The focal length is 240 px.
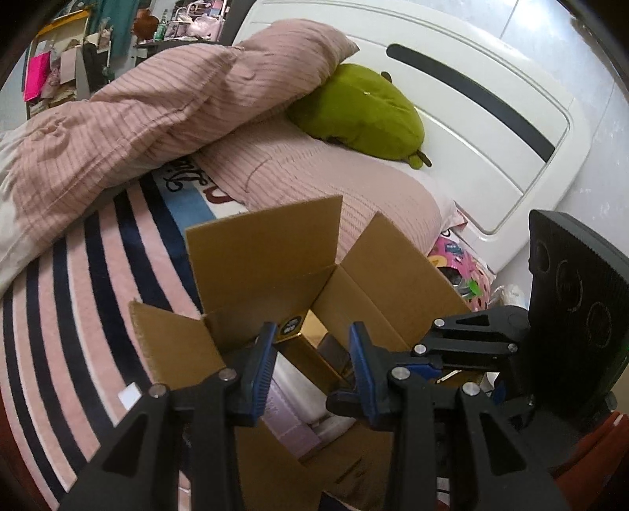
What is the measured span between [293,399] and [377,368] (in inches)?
6.37

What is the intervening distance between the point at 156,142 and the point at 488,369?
49.8 cm

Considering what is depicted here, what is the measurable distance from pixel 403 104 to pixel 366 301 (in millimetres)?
479

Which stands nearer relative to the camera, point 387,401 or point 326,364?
point 387,401

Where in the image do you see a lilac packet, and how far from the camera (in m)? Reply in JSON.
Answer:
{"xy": [286, 416], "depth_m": 0.194}

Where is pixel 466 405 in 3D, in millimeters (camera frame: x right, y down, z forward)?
(49, 45, 56)

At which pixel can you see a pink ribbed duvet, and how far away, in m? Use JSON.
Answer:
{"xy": [157, 118], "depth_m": 0.247}

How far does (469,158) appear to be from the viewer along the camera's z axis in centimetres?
46.5

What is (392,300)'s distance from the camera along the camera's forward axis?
201 mm

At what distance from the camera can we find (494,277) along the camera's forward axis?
519mm

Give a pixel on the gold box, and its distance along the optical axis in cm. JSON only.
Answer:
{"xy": [306, 350], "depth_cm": 24.1}

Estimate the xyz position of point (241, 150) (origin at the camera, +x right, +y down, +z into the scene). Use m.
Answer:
(-0.137, -0.219, 0.405)

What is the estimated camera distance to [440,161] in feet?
1.698

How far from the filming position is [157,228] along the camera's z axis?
31.9 centimetres

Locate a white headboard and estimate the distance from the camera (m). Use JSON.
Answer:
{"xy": [471, 97], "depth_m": 0.392}

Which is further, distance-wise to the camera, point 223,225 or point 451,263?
point 451,263

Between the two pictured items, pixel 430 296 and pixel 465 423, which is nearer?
pixel 465 423

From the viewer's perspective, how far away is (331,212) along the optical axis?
195mm

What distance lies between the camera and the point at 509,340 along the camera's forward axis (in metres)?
0.109

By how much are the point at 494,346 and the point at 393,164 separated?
1.537 feet

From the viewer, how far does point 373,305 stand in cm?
21.7

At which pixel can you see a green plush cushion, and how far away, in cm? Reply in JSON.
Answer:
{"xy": [361, 109], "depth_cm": 42.5}
